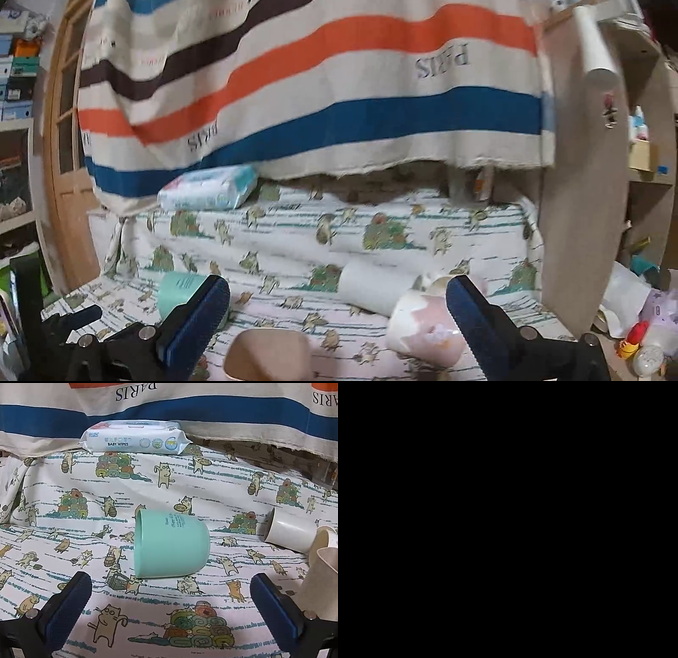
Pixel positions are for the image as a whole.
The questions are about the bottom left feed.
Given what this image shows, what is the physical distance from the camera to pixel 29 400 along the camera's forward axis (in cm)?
24.4

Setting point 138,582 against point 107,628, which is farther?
point 138,582

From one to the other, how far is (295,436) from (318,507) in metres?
0.227

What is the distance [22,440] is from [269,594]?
1.513 feet

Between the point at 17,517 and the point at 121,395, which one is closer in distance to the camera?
the point at 17,517

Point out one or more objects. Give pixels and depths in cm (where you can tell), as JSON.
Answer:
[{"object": "white cup", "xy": [289, 533], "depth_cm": 33.5}, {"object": "cat-print sheet", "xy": [140, 621], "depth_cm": 18.2}, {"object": "beige cup", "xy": [333, 584]}, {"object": "mint-green cup", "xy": [170, 546], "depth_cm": 21.4}]

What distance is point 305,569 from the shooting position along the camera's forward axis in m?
0.290

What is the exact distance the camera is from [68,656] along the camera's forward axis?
0.124 metres

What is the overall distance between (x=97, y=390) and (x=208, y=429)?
27.4 centimetres

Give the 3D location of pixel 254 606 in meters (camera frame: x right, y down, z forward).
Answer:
(0.112, 0.114, 0.211)

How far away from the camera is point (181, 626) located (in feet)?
0.595

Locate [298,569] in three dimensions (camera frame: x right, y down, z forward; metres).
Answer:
(0.251, 0.095, 0.293)

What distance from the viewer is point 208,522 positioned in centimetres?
41.1

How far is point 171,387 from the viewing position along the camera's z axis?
0.345 m

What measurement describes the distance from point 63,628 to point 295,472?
59.8cm

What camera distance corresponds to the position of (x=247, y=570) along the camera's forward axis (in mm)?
284

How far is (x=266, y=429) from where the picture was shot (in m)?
0.331

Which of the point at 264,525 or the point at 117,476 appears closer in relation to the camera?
the point at 117,476
